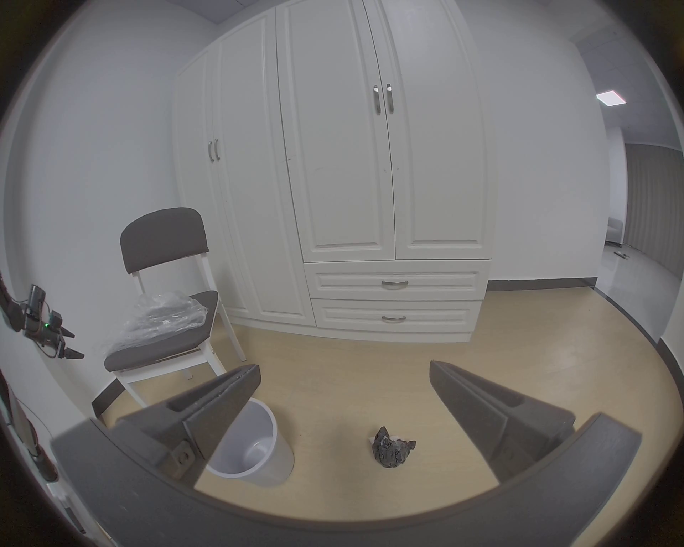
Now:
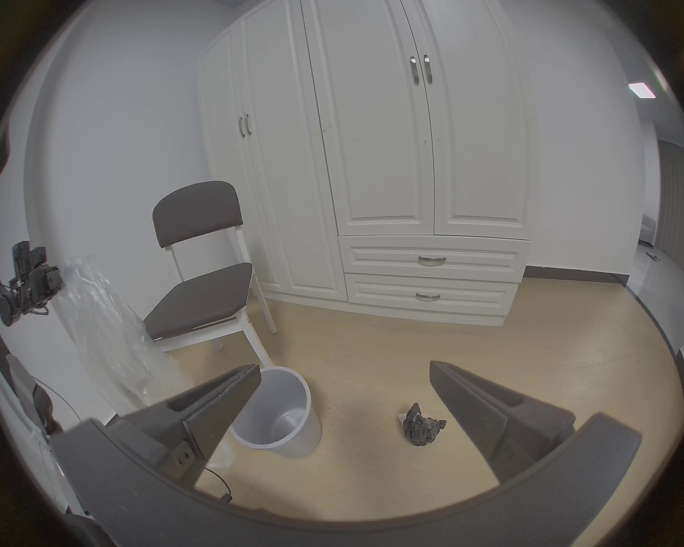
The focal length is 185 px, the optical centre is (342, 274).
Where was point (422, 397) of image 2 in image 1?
[392, 417]
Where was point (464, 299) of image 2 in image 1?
[429, 319]
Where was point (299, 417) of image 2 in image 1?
[268, 445]
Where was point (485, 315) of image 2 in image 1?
[451, 333]
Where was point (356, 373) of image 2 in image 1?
[326, 398]
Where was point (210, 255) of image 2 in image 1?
[177, 280]
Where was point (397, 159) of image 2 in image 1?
[358, 188]
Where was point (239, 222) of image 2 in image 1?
[205, 250]
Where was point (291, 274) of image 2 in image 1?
[259, 300]
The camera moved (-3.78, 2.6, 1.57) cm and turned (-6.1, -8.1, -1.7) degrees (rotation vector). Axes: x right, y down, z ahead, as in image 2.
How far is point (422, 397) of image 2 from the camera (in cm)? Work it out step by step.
Match in image 1: (392, 417)
Lens distortion: too large to triangulate
Depth by eye ≈ 54.2 cm
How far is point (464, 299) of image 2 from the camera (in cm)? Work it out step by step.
Match in image 1: (429, 319)
Lens distortion: too large to triangulate
Depth by eye ≈ 72.5 cm
